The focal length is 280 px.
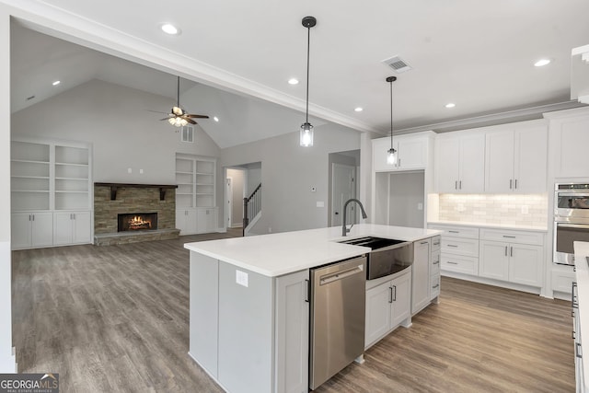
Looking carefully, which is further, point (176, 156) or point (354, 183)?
point (176, 156)

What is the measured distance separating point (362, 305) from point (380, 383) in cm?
55

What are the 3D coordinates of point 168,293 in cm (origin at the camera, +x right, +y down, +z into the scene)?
(-175, 134, 383)

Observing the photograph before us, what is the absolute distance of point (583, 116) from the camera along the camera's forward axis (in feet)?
11.6

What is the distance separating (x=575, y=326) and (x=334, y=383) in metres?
1.65

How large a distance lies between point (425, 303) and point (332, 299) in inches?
74.7

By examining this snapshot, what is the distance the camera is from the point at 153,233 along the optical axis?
808cm

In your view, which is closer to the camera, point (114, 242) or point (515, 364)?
point (515, 364)

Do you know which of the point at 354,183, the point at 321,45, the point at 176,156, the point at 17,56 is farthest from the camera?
the point at 176,156

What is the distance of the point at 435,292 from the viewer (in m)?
3.50

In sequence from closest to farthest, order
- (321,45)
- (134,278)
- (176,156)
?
(321,45)
(134,278)
(176,156)

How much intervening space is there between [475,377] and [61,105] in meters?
9.55

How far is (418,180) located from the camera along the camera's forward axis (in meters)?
5.67

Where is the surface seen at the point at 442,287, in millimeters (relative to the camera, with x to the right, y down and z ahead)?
(2295, 1416, 4285)

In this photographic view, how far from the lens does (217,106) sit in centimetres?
823

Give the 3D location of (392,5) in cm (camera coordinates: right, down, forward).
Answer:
(75, -146, 211)

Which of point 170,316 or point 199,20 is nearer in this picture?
point 199,20

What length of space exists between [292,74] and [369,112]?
79.8 inches

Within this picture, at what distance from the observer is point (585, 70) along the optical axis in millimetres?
1663

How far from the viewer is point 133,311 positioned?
10.6 ft

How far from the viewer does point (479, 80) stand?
3436 mm

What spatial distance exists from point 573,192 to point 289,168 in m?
5.39

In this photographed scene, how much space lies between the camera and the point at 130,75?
7180mm
